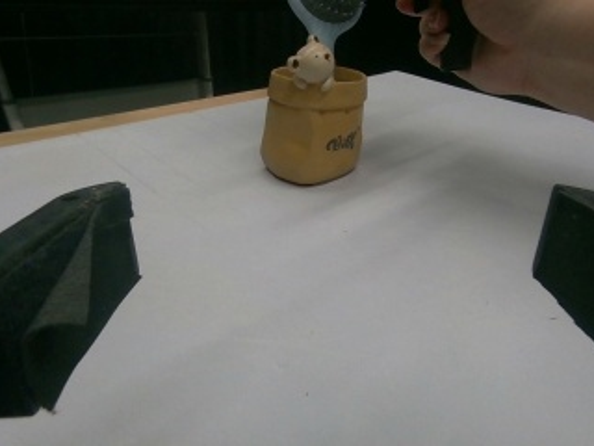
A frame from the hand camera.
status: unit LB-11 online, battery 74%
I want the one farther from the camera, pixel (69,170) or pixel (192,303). pixel (69,170)
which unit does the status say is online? the unit online is LB-11.
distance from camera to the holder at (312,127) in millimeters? 295
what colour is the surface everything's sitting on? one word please white
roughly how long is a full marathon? about 42 kilometres
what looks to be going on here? someone seems to be putting a brush into a small pot or taking it out.
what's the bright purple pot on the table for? the pot is tan, not purple
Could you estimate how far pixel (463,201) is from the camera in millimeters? 310
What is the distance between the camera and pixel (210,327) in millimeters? 191
